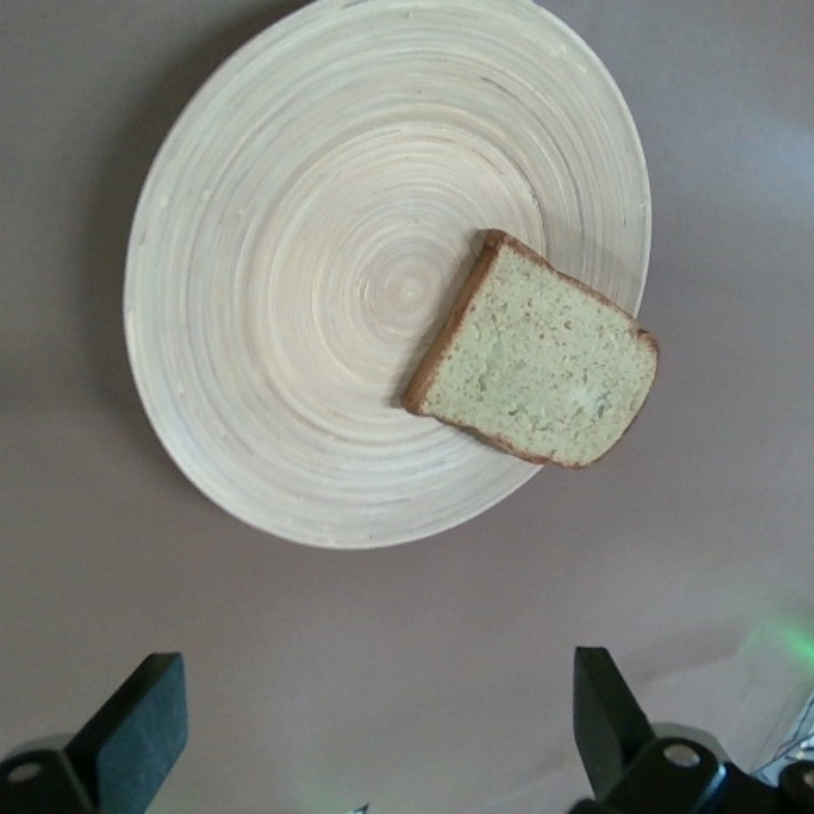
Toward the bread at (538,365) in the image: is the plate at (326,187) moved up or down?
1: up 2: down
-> 2
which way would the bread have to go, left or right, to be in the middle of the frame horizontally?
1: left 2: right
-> 1
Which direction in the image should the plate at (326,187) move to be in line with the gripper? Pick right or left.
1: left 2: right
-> 2
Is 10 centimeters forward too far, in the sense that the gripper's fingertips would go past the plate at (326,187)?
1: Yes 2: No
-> 2
